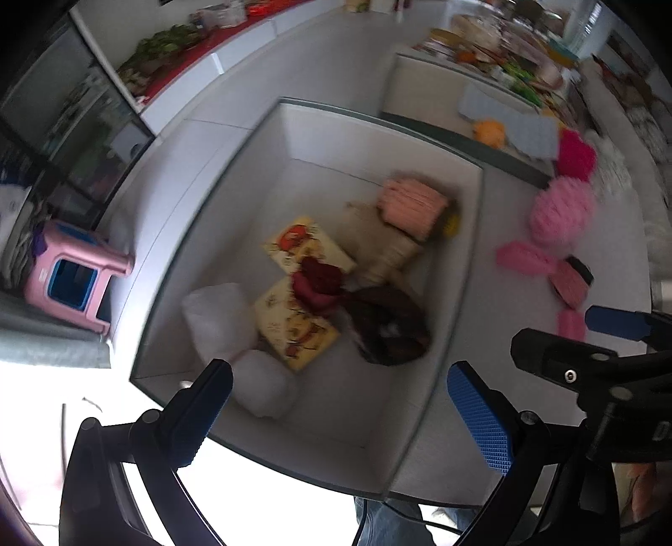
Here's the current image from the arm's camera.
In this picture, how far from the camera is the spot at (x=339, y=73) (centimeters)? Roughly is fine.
Somewhere near 107 cm.
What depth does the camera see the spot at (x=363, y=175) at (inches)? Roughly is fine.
Somewhere near 11 in.
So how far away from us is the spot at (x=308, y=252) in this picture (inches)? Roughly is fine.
I'd estimate 10 in.
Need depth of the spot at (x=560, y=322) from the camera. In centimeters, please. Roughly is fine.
Estimated at 24 cm.
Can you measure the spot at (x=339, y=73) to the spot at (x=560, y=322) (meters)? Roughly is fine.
Roughly 1.49 m.
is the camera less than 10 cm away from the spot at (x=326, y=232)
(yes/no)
no
